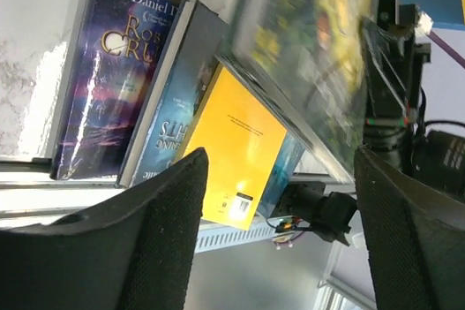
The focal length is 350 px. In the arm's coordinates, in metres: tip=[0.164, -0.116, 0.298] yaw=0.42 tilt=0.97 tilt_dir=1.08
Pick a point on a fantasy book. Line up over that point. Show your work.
Fantasy book: pixel (291, 48)
Going straight down, the gripper lands at: (51, 63)
Offset right in the picture ≈ 0.003 m
Offset up in the picture ≈ 0.046 m
Picture right, in the arm's axes = (cos(yaw), sin(yaw)) = (cos(0.42), sin(0.42)) = (0.913, 0.408)
Picture up, in the arm's axes = (-sin(yaw), cos(yaw)) = (-0.408, 0.913)
Move = offset right × picture right + offset up × picture up = 0.003 × (0.913, 0.408) + 0.046 × (-0.408, 0.913) = (-0.016, 0.043) m
Goal = tip + move = (0.164, -0.116) + (-0.016, 0.043) = (0.148, -0.073) m
Length of the move = √((-0.016)² + 0.043²) = 0.046 m
Lined up to begin with (within 0.02 m)? 0.046 ≥ 0.02, so no
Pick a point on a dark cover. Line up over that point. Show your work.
Dark cover: pixel (129, 15)
Going straight down, the gripper lands at: (51, 63)
Offset right in the picture ≈ 0.073 m
Offset up in the picture ≈ 0.041 m
Picture right, in the arm's axes = (cos(yaw), sin(yaw)) = (cos(0.42), sin(0.42)) = (0.913, 0.408)
Picture up, in the arm's axes = (-sin(yaw), cos(yaw)) = (-0.408, 0.913)
Move = offset right × picture right + offset up × picture up = 0.073 × (0.913, 0.408) + 0.041 × (-0.408, 0.913) = (0.050, 0.067) m
Goal = tip + move = (0.164, -0.116) + (0.050, 0.067) = (0.214, -0.049) m
Length of the move = √(0.050² + 0.067²) = 0.084 m
Lined up to begin with (within 0.02 m)? 0.084 ≥ 0.02, so no
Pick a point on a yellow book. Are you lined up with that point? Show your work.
Yellow book: pixel (240, 136)
Going straight down, the gripper lands at: (51, 63)
Offset right in the picture ≈ 0.178 m
Offset up in the picture ≈ -0.119 m
Picture right, in the arm's axes = (cos(yaw), sin(yaw)) = (cos(0.42), sin(0.42)) = (0.913, 0.408)
Picture up, in the arm's axes = (-sin(yaw), cos(yaw)) = (-0.408, 0.913)
Move = offset right × picture right + offset up × picture up = 0.178 × (0.913, 0.408) + (-0.119) × (-0.408, 0.913) = (0.211, -0.036) m
Goal = tip + move = (0.164, -0.116) + (0.211, -0.036) = (0.375, -0.152) m
Length of the move = √(0.211² + (-0.036)²) = 0.214 m
Lined up (within 0.02 m)? 0.214 ≥ 0.02, so no
